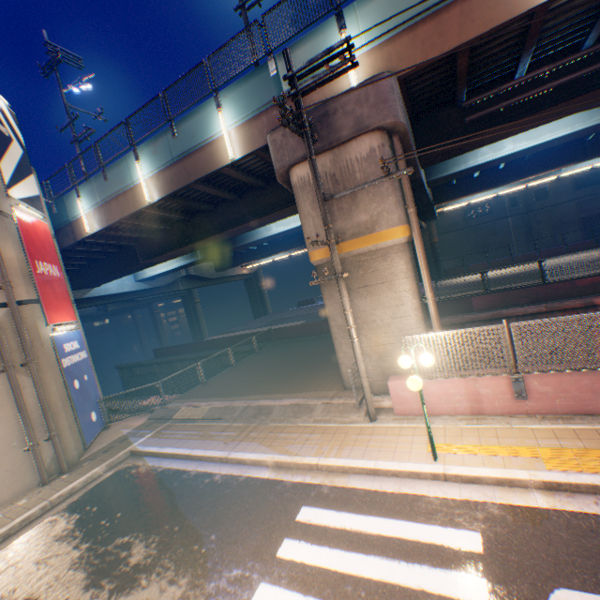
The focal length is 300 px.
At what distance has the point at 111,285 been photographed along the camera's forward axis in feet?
87.2

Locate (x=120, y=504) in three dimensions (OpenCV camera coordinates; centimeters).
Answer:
(-461, 526, 770)

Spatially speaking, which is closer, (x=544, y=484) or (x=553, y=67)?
(x=544, y=484)

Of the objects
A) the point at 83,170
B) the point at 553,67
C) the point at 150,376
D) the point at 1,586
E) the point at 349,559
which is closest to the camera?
the point at 349,559

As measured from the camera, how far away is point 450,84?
10.2 meters

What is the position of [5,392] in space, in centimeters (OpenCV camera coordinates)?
(-898, 281, 914)

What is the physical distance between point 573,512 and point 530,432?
1.86 meters

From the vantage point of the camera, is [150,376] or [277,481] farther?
[150,376]

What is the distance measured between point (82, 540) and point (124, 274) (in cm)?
1946

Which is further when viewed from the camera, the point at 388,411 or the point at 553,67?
the point at 553,67

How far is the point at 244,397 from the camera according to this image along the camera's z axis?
12.1 metres

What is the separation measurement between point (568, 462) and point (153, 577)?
7.63 meters

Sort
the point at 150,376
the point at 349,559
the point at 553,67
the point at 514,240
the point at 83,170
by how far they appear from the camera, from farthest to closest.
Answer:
the point at 514,240 → the point at 150,376 → the point at 83,170 → the point at 553,67 → the point at 349,559

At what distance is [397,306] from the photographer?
30.2ft

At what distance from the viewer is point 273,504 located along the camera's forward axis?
20.9ft

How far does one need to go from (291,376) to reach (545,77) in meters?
14.1

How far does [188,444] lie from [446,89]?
14880mm

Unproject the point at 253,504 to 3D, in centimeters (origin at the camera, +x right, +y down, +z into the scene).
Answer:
(-101, 445, 652)

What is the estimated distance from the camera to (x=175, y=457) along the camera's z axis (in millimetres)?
9352

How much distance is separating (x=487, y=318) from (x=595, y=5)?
12.1 metres

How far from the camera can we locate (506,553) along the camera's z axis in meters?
4.29

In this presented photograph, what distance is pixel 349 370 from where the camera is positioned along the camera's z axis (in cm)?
866

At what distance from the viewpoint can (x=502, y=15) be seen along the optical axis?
298 inches
